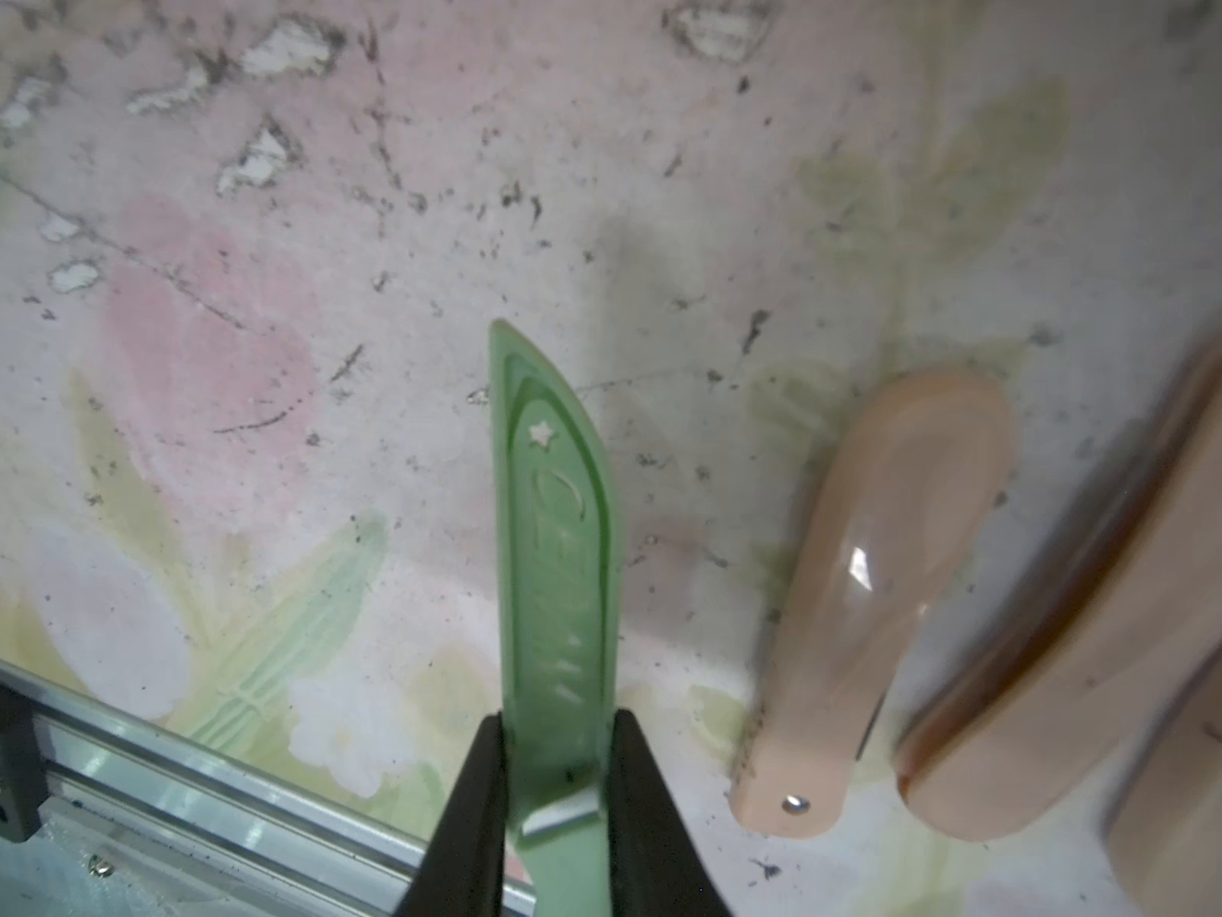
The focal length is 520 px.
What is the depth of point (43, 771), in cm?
19.9
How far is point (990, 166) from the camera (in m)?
0.074
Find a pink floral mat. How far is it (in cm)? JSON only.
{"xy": [268, 334], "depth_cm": 11.0}
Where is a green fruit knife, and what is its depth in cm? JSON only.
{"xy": [558, 540], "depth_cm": 8.0}
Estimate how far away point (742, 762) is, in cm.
11.5
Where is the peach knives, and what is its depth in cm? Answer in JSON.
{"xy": [887, 571], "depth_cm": 8.8}
